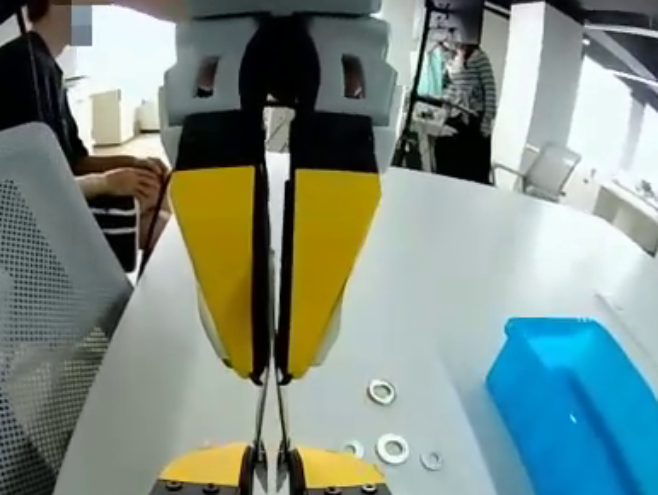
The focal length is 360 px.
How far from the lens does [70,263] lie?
0.215 m

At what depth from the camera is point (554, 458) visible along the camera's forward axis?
151 mm

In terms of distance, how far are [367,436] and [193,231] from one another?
163 millimetres

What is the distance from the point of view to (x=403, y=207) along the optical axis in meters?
0.539

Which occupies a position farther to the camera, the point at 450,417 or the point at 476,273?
the point at 476,273

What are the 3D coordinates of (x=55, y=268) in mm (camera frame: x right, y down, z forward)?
(-191, 11, 202)

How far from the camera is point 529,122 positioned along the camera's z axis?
11.560 ft

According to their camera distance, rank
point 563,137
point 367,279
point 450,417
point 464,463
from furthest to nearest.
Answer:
point 563,137 → point 367,279 → point 450,417 → point 464,463

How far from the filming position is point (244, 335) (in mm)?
69

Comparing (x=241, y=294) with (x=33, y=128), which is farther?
(x=33, y=128)

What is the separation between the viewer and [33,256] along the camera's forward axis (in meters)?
0.184

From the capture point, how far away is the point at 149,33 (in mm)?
3382

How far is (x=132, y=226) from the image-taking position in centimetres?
76.5

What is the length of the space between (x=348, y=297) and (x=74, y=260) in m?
0.224

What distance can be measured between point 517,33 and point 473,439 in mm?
4841

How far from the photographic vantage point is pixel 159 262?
30.2 centimetres

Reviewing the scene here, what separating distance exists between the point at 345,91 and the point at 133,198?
0.811m

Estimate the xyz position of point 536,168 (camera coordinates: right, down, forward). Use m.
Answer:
(1.544, -0.611, 2.317)

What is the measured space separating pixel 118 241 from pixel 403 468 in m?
0.787

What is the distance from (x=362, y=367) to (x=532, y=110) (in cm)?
432.7

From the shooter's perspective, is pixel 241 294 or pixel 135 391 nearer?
pixel 241 294

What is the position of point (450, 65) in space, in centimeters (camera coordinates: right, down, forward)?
(67.6, -97.1, 168.5)

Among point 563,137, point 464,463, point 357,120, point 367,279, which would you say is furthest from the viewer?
point 563,137
